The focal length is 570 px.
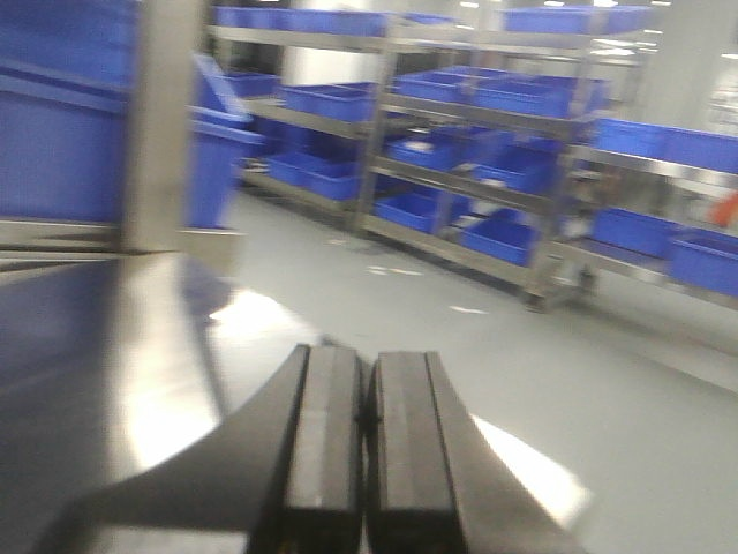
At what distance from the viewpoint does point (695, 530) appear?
1507 mm

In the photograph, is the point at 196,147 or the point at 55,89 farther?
the point at 196,147

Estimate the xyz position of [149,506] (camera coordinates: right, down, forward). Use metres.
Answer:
(-0.022, 0.028, 0.062)

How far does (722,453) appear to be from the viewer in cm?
189.7

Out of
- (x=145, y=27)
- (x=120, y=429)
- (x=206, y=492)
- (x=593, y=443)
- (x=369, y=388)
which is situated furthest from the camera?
(x=593, y=443)

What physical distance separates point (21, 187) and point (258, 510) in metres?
0.703

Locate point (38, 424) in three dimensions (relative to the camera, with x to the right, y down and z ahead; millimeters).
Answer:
(-194, 106, 352)

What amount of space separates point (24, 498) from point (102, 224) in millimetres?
458

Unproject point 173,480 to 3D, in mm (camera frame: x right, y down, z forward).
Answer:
(-22, 28, 69)

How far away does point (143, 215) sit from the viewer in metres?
0.678

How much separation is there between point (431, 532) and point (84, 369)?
1.425ft

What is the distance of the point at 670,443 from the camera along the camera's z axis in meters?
1.909

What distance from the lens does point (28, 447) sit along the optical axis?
333mm

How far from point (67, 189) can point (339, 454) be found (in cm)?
69.5

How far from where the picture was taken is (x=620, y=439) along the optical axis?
1.897 metres

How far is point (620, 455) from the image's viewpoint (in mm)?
1811

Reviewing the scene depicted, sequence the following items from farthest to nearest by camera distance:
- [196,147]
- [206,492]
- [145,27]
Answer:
[196,147]
[145,27]
[206,492]

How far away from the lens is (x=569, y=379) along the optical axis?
222.0 cm

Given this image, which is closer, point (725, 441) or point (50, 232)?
point (50, 232)

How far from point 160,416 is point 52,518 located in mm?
97

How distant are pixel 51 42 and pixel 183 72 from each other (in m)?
0.310

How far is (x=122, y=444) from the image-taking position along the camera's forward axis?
1.154 feet

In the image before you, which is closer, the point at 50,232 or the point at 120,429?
the point at 120,429
